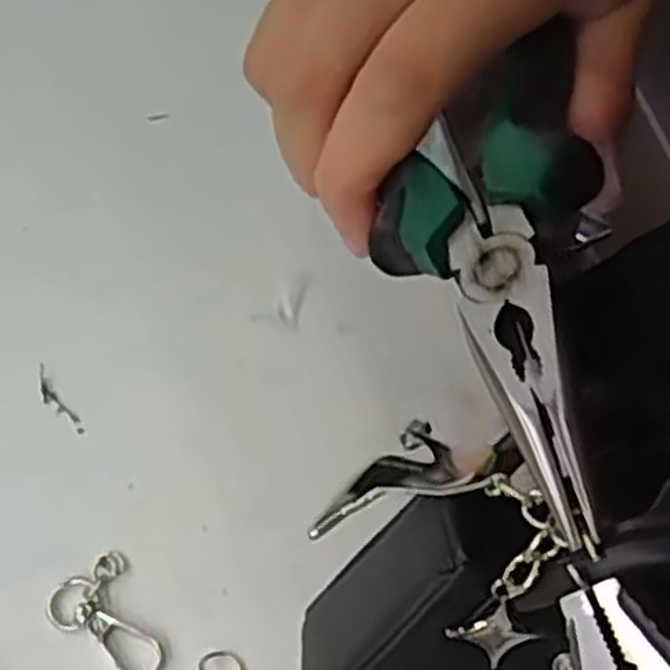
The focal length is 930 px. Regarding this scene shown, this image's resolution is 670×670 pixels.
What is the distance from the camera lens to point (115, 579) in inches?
10.55

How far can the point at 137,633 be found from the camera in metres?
0.258

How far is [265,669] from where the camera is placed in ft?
0.826

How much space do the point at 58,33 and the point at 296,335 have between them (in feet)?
0.749

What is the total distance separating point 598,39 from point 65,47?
31.0 cm

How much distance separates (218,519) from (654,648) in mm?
160

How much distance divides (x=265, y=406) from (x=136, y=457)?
0.044 meters

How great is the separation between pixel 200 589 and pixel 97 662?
0.035 m

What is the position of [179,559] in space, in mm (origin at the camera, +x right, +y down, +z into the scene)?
(-47, 68, 272)

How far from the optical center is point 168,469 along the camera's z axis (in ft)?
0.945

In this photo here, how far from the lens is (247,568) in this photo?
0.887ft

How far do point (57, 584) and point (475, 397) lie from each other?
0.141 m

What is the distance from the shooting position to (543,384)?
168 mm

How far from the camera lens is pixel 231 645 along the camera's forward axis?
0.257 meters

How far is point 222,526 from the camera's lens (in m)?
0.278

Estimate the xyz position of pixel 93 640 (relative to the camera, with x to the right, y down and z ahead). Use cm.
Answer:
(-6.9, 8.7, 25.7)

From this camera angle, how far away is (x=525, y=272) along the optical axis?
182 mm

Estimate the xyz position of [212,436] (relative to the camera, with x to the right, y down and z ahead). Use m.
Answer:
(-0.039, 0.033, 0.294)
